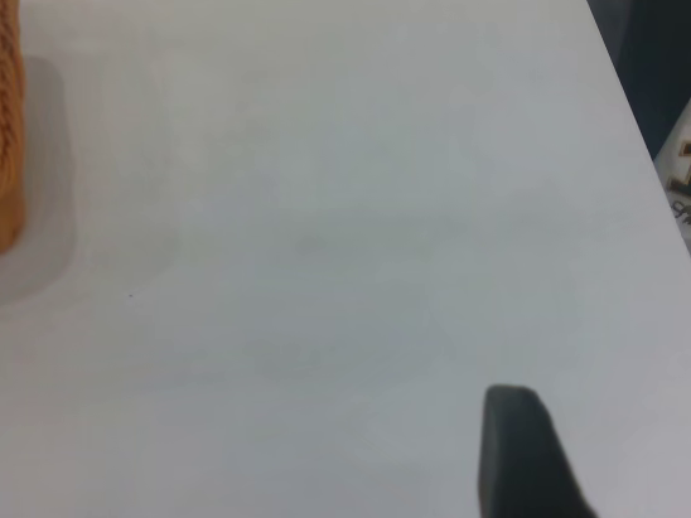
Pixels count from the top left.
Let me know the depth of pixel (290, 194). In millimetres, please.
around 506 millimetres
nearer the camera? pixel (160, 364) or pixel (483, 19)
pixel (160, 364)
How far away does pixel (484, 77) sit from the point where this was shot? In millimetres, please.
around 571 millimetres
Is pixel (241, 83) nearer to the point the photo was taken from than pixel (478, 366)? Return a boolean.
false
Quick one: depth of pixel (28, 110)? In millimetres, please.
around 529 millimetres
